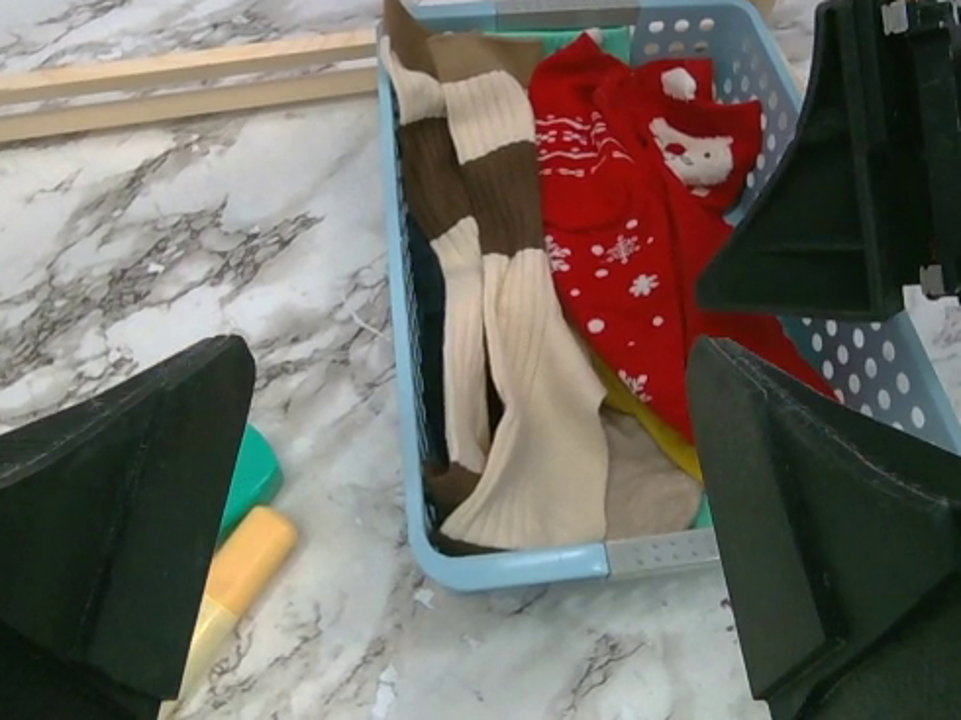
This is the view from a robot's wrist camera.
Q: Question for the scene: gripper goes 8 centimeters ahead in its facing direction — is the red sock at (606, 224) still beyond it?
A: yes
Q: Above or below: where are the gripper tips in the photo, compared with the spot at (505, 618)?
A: above
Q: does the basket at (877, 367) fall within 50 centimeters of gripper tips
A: yes
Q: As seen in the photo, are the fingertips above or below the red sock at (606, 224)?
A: below
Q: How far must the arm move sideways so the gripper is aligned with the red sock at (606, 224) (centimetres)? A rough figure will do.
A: 6 centimeters right
